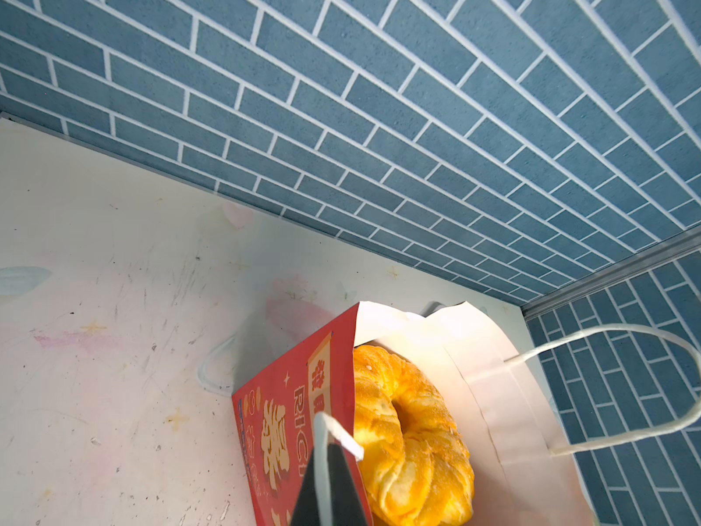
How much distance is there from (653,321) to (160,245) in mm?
1015

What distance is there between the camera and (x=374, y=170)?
1.692 feet

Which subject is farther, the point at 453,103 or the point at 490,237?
the point at 490,237

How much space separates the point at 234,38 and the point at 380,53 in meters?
0.180

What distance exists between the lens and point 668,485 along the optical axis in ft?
2.078

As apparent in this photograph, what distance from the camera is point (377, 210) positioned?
1.914ft

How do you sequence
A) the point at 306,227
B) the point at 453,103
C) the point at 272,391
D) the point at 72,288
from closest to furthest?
the point at 272,391 < the point at 72,288 < the point at 453,103 < the point at 306,227

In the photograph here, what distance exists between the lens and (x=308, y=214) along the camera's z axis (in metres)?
0.573

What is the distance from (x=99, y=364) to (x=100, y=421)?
0.058 meters

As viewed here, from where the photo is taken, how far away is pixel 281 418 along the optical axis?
0.189 m

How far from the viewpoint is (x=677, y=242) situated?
0.715m

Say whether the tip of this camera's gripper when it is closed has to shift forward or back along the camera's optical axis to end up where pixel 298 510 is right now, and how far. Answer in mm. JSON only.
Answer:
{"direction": "back", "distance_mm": 26}

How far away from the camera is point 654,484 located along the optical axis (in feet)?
2.120

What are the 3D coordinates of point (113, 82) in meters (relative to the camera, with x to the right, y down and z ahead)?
(-0.318, -0.225, 0.386)

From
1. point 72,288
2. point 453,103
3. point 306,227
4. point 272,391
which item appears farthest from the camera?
point 306,227

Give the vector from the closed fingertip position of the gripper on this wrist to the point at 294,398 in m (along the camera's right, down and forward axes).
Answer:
(-0.025, 0.018, 0.080)

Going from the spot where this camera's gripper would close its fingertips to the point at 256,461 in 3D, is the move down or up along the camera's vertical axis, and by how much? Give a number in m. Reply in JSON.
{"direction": "down", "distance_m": 0.113}

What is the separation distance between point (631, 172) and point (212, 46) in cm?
68.4

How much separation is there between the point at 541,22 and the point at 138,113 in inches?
20.77

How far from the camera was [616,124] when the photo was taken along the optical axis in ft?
1.605

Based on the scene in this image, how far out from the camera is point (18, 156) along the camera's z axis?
37.2 cm

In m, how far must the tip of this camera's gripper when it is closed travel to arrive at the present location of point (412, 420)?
0.152

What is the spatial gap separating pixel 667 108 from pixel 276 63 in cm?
54.9

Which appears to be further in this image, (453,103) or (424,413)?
(453,103)

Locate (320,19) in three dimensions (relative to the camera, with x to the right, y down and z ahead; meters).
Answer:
(-0.038, -0.260, 0.360)

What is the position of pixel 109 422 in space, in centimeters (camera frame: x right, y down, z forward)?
(-25.4, 15.6, 27.8)

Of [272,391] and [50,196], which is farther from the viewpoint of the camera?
[50,196]
